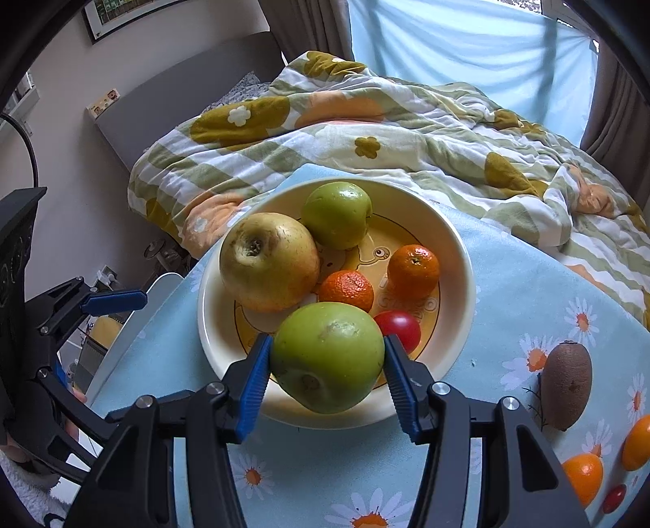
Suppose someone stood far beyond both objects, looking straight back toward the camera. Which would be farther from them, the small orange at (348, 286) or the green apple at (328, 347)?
the green apple
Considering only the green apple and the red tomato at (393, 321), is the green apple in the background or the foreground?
the foreground
